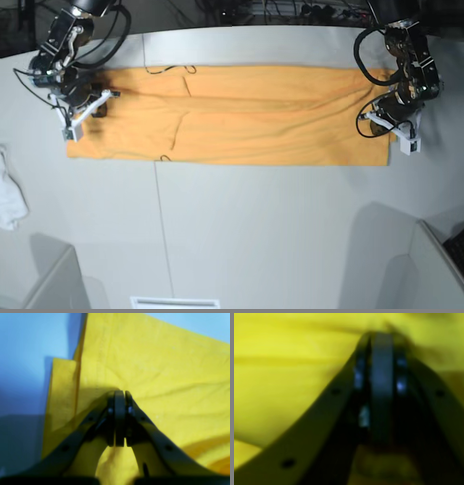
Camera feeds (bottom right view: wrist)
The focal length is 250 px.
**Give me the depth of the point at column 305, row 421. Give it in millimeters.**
76 mm.

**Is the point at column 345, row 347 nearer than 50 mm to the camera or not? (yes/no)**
No.

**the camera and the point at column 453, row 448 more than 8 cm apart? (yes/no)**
No.

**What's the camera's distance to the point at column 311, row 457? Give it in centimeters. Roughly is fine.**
6 cm.

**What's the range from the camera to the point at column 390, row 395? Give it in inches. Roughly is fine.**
4 in.

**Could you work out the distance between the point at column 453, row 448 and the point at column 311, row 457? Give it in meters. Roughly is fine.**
0.03 m.

